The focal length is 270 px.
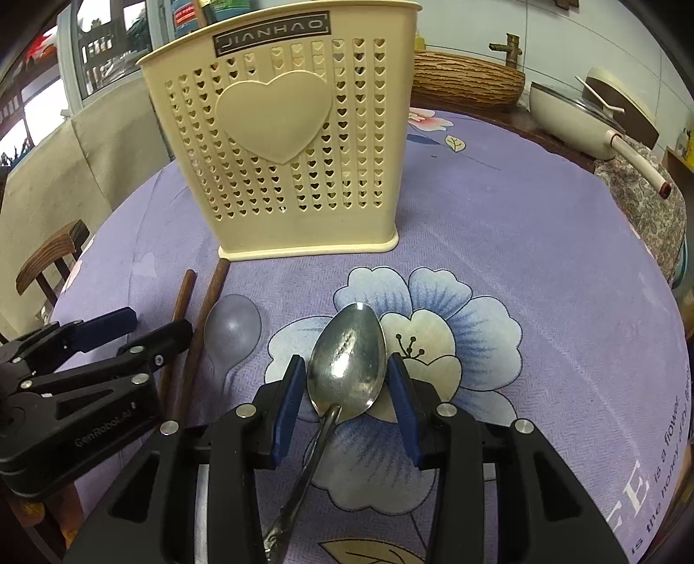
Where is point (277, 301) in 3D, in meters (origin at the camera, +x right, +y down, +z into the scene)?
(-0.042, 0.005, 0.158)

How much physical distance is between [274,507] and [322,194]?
16.4cm

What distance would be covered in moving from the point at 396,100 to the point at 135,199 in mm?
381

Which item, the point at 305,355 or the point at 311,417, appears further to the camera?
the point at 305,355

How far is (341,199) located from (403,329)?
0.082m

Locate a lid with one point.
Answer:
(594, 113)

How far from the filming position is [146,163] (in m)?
0.676

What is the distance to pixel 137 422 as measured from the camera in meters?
0.065

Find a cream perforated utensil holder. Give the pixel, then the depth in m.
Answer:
[286, 143], 0.117 m

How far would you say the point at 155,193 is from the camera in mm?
280

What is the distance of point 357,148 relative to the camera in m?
0.123

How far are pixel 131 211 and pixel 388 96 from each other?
1.155 ft

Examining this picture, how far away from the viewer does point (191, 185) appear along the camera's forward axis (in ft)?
0.434

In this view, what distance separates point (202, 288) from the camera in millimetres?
168

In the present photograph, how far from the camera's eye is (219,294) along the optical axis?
0.539 ft

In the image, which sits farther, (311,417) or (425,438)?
(311,417)

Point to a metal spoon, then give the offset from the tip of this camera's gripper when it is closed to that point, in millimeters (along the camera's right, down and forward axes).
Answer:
(347, 364), offset (-1, -5, -15)

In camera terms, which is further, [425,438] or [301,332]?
[301,332]

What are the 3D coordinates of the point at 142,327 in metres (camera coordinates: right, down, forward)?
(-0.147, 0.025, 0.149)

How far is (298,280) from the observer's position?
0.551 ft

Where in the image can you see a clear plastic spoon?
(231,329)
